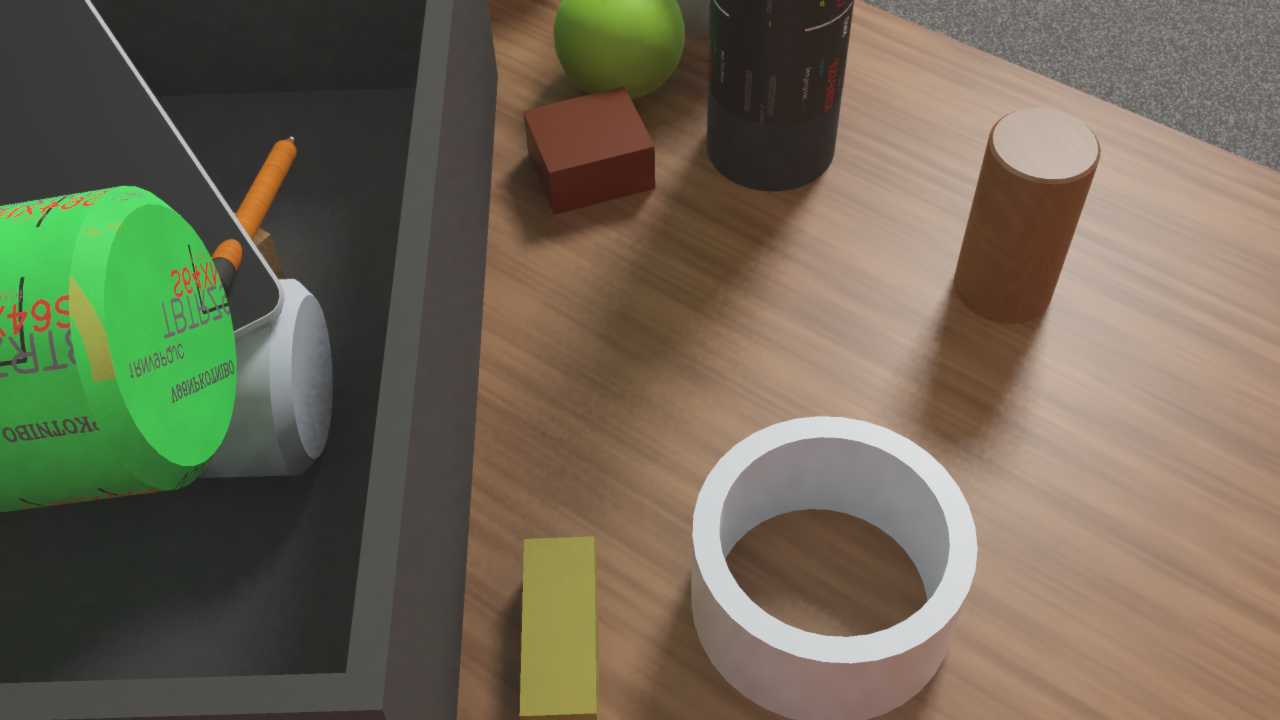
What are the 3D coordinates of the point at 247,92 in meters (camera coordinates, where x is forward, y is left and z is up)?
(0.650, 0.192, 0.131)

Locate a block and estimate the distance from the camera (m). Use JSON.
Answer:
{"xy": [559, 630], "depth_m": 0.450}

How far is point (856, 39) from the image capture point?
670mm

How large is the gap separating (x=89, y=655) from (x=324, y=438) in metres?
0.112

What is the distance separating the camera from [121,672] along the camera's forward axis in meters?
0.466

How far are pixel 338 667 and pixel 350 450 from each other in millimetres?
91

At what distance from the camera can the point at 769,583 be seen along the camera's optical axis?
0.485m

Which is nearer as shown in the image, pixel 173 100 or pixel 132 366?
pixel 132 366

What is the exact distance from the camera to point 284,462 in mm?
477

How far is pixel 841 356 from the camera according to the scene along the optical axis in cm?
54.8

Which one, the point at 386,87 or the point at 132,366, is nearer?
the point at 132,366

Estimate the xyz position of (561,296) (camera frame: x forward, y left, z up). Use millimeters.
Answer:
(571, 34, 27)

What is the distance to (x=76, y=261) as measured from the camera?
0.342 m

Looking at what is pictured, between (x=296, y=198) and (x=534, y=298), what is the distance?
0.126m

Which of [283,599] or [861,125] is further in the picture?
[861,125]

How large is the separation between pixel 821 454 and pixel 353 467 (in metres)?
0.181

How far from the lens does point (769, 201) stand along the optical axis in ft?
1.976

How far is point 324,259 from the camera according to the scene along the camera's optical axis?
0.583 metres
